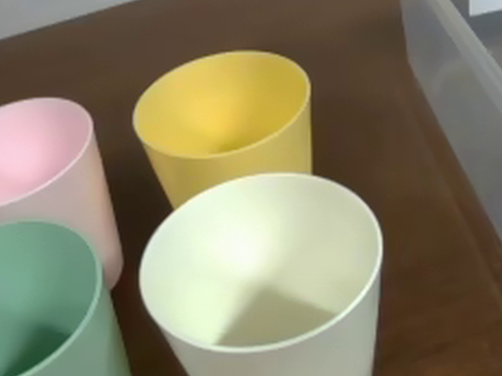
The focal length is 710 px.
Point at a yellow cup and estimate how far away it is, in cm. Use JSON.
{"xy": [220, 120], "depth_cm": 33.8}
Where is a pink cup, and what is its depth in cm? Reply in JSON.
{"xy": [14, 170], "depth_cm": 34.1}
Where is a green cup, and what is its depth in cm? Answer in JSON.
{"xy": [3, 351], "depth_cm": 29.0}
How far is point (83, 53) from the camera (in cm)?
55.9
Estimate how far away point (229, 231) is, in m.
0.26
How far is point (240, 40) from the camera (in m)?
0.52
